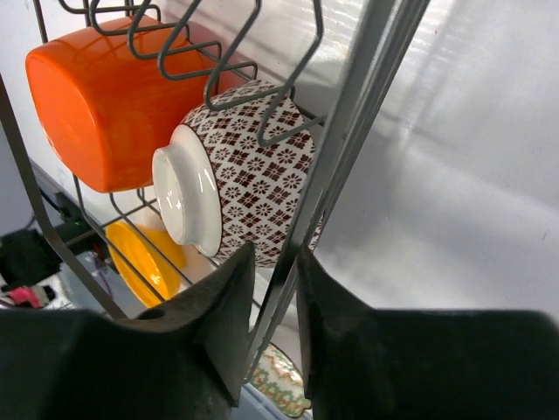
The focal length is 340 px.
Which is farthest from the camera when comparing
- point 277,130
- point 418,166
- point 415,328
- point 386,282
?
point 386,282

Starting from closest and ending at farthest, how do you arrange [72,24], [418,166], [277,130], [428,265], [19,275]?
[277,130], [418,166], [428,265], [72,24], [19,275]

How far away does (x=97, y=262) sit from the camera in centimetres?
64.1

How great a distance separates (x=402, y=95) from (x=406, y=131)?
1.9 centimetres

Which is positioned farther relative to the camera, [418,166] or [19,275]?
[19,275]

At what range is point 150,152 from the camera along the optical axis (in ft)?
0.708

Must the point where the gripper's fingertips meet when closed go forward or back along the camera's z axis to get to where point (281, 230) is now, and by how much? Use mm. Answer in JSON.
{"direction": "forward", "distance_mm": 20}

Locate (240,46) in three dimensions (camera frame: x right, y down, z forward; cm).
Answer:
(-3.0, -10.7, 22.7)

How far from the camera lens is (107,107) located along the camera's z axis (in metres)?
0.186

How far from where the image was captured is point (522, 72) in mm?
141

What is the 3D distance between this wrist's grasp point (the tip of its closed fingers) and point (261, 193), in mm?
28

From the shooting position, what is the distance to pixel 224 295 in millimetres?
90

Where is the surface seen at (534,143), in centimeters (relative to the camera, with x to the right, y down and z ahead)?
(10.9, -2.8, 14.9)

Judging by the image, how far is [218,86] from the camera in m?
0.232

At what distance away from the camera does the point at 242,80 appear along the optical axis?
0.234m

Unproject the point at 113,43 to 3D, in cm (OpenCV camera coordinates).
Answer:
(-9.9, -9.4, 19.4)

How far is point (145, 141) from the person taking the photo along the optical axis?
20.9 cm

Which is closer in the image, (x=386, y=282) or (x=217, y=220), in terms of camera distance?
(x=217, y=220)

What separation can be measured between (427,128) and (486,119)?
2.7 cm

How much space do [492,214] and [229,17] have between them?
19.6 centimetres

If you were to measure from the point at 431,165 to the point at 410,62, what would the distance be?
54 mm

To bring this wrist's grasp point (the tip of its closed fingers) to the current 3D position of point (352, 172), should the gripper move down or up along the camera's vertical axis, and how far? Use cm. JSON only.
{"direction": "up", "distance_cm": 4.1}

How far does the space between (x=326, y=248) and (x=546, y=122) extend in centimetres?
15.6

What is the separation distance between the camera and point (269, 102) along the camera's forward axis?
16.9 cm

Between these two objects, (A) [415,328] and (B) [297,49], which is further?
(B) [297,49]

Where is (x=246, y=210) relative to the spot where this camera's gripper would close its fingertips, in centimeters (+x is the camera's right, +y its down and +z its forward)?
(-1.3, -1.7, 1.2)

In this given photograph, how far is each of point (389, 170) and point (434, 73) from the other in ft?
0.186
